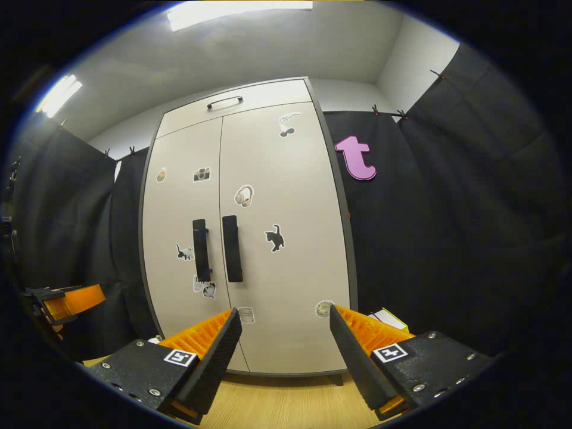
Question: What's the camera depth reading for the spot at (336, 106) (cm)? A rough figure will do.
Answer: 146 centimetres.

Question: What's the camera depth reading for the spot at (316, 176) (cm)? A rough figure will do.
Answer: 40 centimetres.

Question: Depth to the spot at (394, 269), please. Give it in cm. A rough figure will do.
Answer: 74 centimetres.

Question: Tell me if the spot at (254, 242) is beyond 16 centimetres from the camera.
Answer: Yes.

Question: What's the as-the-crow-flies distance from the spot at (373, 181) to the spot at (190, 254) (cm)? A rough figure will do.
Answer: 83 centimetres.

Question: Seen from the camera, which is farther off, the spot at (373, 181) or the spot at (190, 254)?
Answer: The spot at (373, 181).

